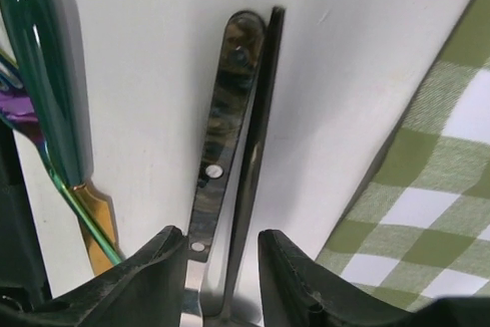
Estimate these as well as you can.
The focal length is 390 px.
**Question:** To close up the space between the gripper and the dark green handle at (26, 2), which way should the gripper move sideways?
**Answer:** left

**Question:** For the marbled brown handle at (242, 42) to reach the location of the dark green handle at (26, 2), what distances along the camera's left/right, up/down and forward/back are needed? I need it in cm.
**Answer:** 6.0 to the left; 0.8 up; 1.0 back

